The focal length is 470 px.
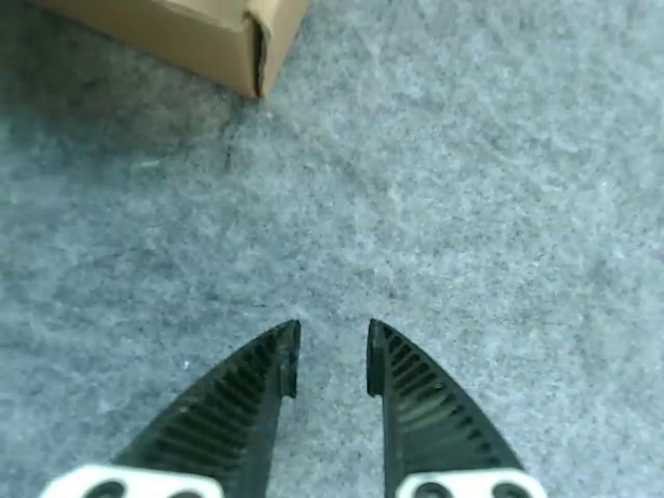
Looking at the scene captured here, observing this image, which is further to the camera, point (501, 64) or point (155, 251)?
point (501, 64)

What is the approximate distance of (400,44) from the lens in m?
0.146

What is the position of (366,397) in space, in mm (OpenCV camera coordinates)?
(7, 42, 134)

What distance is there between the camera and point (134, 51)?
0.440ft

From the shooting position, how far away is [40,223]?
12.6cm

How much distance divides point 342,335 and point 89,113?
0.094m

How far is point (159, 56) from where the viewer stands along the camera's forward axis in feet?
0.434

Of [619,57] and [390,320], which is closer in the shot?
[390,320]

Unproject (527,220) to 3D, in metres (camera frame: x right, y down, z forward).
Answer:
(0.057, -0.009, 0.146)

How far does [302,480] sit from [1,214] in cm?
10.8

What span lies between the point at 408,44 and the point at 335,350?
9.6cm

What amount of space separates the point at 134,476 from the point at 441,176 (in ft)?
0.363

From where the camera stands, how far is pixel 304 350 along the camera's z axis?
13.3cm

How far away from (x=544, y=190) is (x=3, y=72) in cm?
16.1

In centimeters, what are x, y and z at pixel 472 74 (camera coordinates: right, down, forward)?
(4.1, -5.5, 14.9)

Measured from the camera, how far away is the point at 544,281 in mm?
145

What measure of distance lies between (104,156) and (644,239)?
16.6 cm

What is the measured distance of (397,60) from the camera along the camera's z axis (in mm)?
145

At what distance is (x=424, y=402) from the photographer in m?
0.097

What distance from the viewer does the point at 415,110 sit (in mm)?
144

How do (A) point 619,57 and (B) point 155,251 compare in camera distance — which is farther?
(A) point 619,57
